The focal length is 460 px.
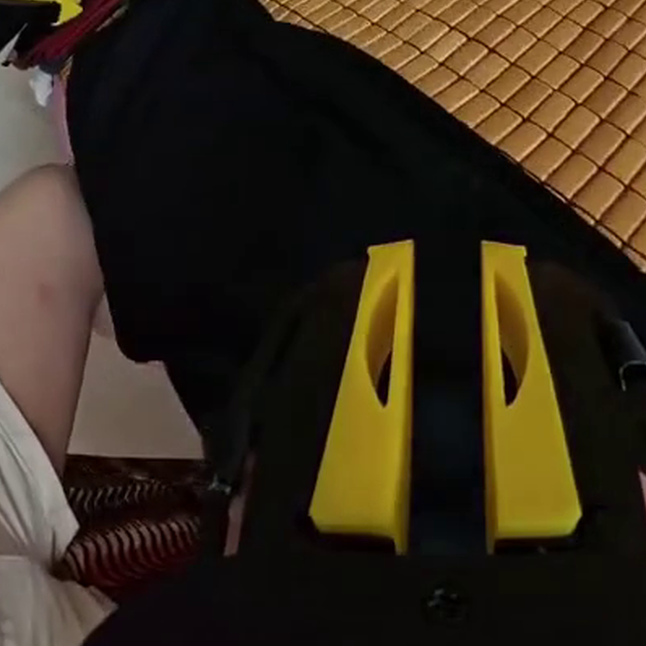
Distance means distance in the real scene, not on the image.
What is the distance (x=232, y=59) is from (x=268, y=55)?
1.44 inches

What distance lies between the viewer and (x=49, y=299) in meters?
0.41

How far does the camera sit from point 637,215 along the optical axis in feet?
0.74

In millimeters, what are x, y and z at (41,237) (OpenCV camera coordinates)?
(-291, -73, 426)

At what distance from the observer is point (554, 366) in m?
0.07

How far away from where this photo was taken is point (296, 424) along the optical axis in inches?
3.07

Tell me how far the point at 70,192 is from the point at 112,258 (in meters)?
0.18

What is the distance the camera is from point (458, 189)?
26.4cm

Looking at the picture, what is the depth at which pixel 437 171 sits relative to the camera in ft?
0.89

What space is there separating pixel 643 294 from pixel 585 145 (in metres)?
0.11

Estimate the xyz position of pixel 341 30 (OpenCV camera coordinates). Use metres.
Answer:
(0.005, -0.257, 0.354)

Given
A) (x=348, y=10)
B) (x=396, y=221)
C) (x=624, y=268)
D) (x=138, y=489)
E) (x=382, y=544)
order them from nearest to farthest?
(x=382, y=544)
(x=624, y=268)
(x=396, y=221)
(x=348, y=10)
(x=138, y=489)

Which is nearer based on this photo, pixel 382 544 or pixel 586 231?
pixel 382 544

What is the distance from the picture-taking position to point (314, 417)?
7.8 centimetres

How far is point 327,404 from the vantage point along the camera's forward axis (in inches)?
3.14

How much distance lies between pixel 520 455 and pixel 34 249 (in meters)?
0.48

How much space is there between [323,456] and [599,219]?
246mm

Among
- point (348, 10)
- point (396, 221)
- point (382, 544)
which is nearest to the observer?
point (382, 544)

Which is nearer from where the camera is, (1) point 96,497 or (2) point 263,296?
(2) point 263,296

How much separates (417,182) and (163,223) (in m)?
0.19

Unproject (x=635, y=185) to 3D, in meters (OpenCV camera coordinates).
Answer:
(0.194, -0.083, 0.230)

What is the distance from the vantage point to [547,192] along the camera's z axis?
0.25 meters

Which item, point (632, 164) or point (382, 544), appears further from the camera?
point (632, 164)
